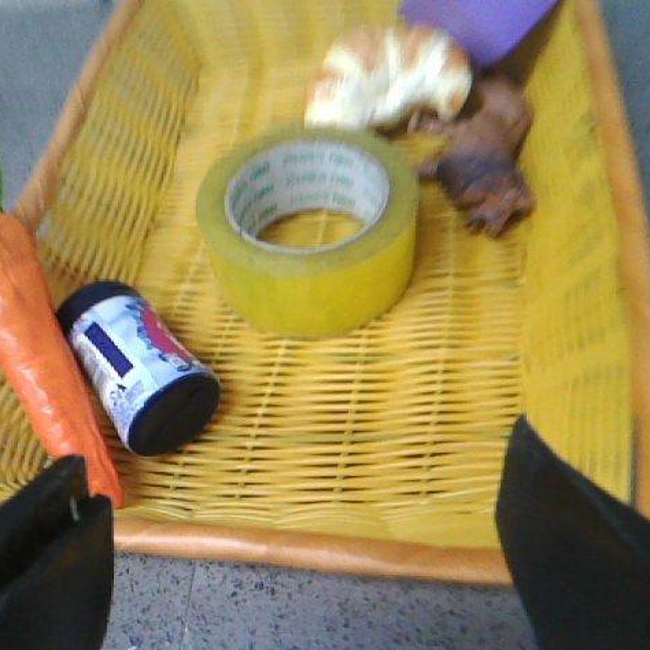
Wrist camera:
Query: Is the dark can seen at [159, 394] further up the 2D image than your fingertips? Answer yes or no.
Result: yes
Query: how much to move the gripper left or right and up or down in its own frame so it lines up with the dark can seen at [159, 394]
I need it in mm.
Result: 55 mm to the left; 57 mm down
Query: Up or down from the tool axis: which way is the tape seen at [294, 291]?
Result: down
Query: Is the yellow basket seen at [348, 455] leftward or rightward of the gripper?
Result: right
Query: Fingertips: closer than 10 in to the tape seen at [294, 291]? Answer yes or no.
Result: yes
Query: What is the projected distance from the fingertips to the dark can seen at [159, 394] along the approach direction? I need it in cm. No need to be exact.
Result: 15 cm
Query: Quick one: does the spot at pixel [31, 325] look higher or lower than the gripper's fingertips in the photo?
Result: higher
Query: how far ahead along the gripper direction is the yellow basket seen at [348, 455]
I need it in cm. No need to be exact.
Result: 16 cm
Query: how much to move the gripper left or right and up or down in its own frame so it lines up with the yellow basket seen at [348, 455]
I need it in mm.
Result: 24 mm to the right; 91 mm down
